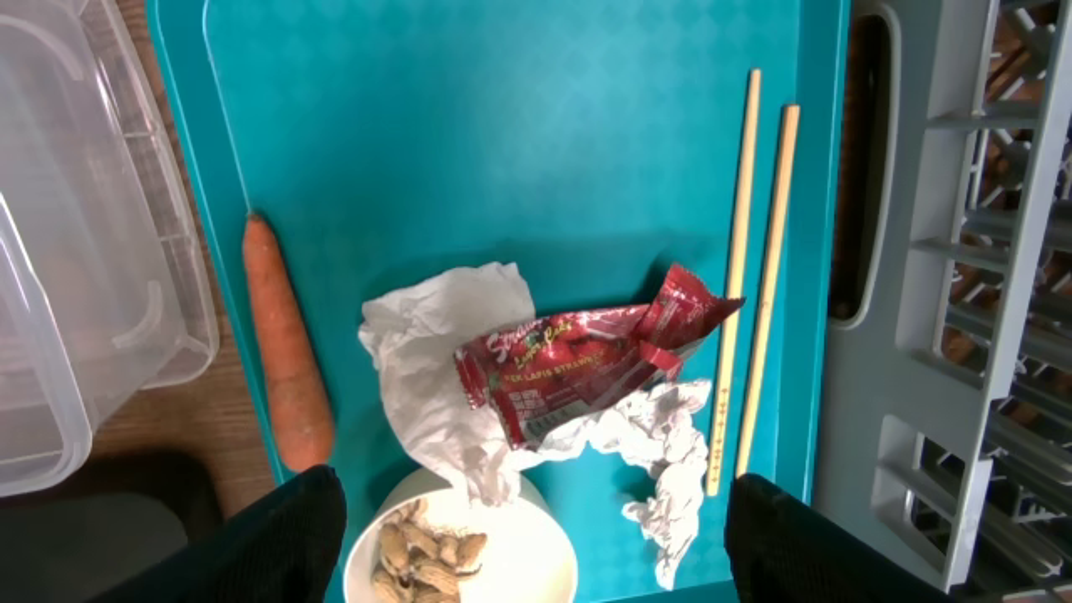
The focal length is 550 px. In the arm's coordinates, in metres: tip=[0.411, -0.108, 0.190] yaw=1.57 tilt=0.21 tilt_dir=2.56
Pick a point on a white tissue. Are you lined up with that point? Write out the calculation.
White tissue: at (474, 300)
Spot straight below the gripper: (494, 268)
Gap right in the picture ≈ -0.010 m
Gap up in the picture ≈ -0.015 m
Picture right, in the arm's axes = (cos(yaw), sin(yaw)) = (cos(1.57), sin(1.57)) = (0.001, 1.000)
Picture up, in the arm's axes = (-sin(yaw), cos(yaw)) = (-1.000, 0.001)
Move = gap right × picture right + gap up × picture up = -0.010 × (0.001, 1.000) + (-0.015) × (-1.000, 0.001) = (0.015, -0.010) m
New position = tip + move = (0.411, -0.108) + (0.015, -0.010) = (0.426, -0.118) m
Distance to move = √(0.015² + (-0.010)²) = 0.018 m
Lined up (within 0.02 m)? 0.018 < 0.02, so yes
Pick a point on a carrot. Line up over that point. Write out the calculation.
Carrot: at (304, 427)
Spot straight below the gripper: (494, 268)
Gap right in the picture ≈ -0.093 m
Gap up in the picture ≈ -0.074 m
Picture right, in the arm's axes = (cos(yaw), sin(yaw)) = (cos(1.57), sin(1.57)) = (0.001, 1.000)
Picture up, in the arm's axes = (-sin(yaw), cos(yaw)) = (-1.000, 0.001)
Move = gap right × picture right + gap up × picture up = -0.093 × (0.001, 1.000) + (-0.074) × (-1.000, 0.001) = (0.074, -0.093) m
New position = tip + move = (0.411, -0.108) + (0.074, -0.093) = (0.485, -0.201) m
Distance to move = √(0.074² + (-0.093)²) = 0.119 m
Already lined up (within 0.02 m)? 0.119 ≥ 0.02, so no
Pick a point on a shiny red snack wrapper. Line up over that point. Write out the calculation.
Shiny red snack wrapper: at (553, 369)
Spot straight below the gripper: (494, 268)
Gap right in the picture ≈ 0.026 m
Gap up in the picture ≈ -0.043 m
Picture right, in the arm's axes = (cos(yaw), sin(yaw)) = (cos(1.57), sin(1.57)) = (0.001, 1.000)
Picture up, in the arm's axes = (-sin(yaw), cos(yaw)) = (-1.000, 0.001)
Move = gap right × picture right + gap up × picture up = 0.026 × (0.001, 1.000) + (-0.043) × (-1.000, 0.001) = (0.043, 0.026) m
New position = tip + move = (0.411, -0.108) + (0.043, 0.026) = (0.454, -0.082) m
Distance to move = √(0.043² + 0.026²) = 0.050 m
Already lined up (within 0.02 m)? 0.050 ≥ 0.02, so no
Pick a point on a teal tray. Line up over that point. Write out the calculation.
Teal tray: at (444, 134)
Spot straight below the gripper: (494, 268)
Gap right in the picture ≈ -0.022 m
Gap up in the picture ≈ 0.063 m
Picture right, in the arm's axes = (cos(yaw), sin(yaw)) = (cos(1.57), sin(1.57)) = (0.001, 1.000)
Picture up, in the arm's axes = (-sin(yaw), cos(yaw)) = (-1.000, 0.001)
Move = gap right × picture right + gap up × picture up = -0.022 × (0.001, 1.000) + 0.063 × (-1.000, 0.001) = (-0.063, -0.022) m
New position = tip + move = (0.411, -0.108) + (-0.063, -0.022) = (0.348, -0.130) m
Distance to move = √((-0.063)² + (-0.022)²) = 0.067 m
Already lined up (within 0.02 m)? 0.067 ≥ 0.02, so no
